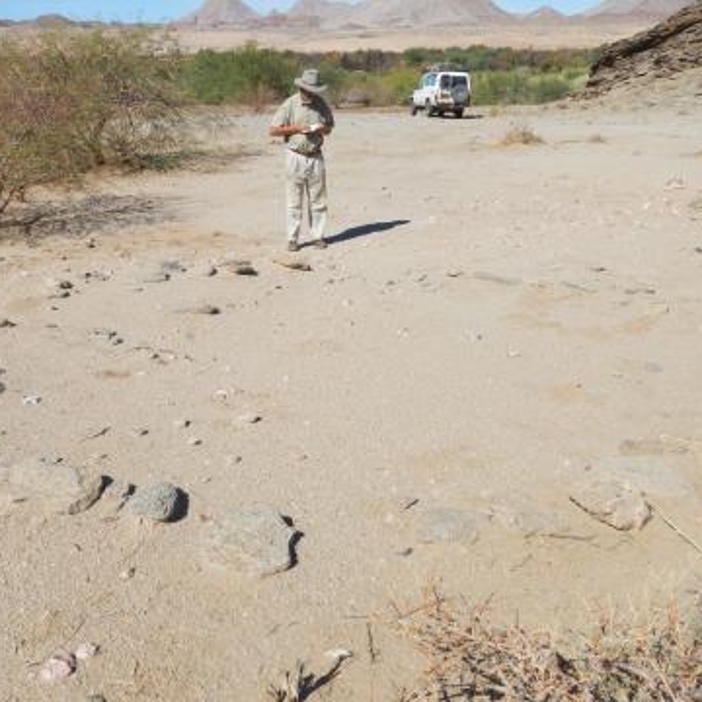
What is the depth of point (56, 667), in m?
2.314
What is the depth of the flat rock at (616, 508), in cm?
285.9
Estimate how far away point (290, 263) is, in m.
6.375
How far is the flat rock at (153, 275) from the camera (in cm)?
617.6
